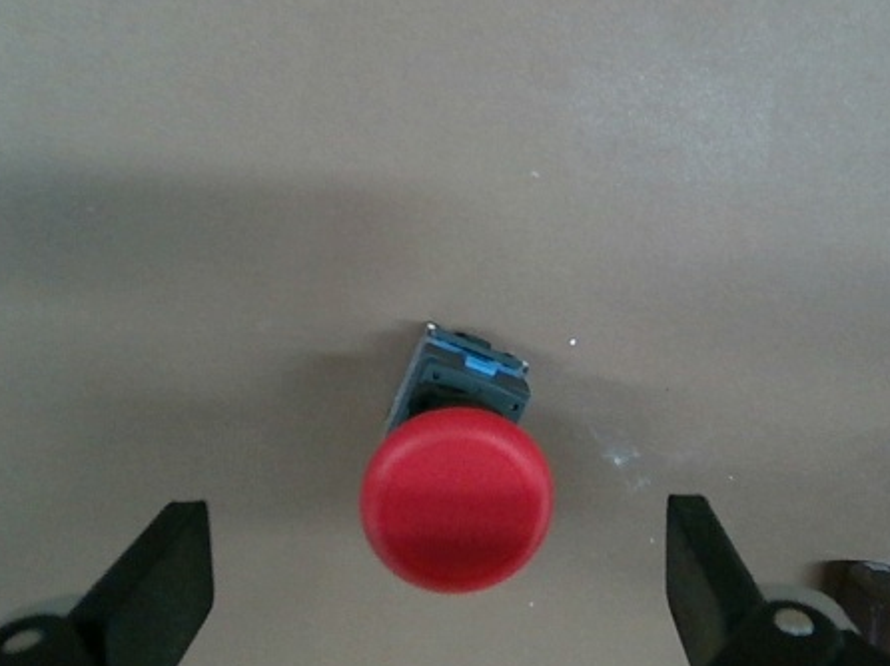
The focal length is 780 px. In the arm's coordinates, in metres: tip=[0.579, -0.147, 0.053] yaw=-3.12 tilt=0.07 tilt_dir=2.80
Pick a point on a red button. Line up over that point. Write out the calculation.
Red button: pixel (455, 493)
Going straight down, the gripper lands at: (442, 516)
Offset right in the picture ≈ 0.003 m
Offset up in the picture ≈ 0.007 m
Picture right, in the arm's axes = (cos(yaw), sin(yaw)) = (cos(-3.12), sin(-3.12)) = (-1.000, -0.022)
Picture up, in the arm's axes = (-sin(yaw), cos(yaw)) = (0.022, -1.000)
Move = offset right · picture right + offset up · picture up = 0.003 · (-1.000, -0.022) + 0.007 · (0.022, -1.000) = (-0.003, -0.007) m
Target = tip + move = (0.579, -0.147) + (-0.003, -0.007) = (0.576, -0.154) m
Distance to move = √((-0.003)² + (-0.007)²) = 0.008 m
Lined up already (within 0.02 m)? 0.008 < 0.02, so yes
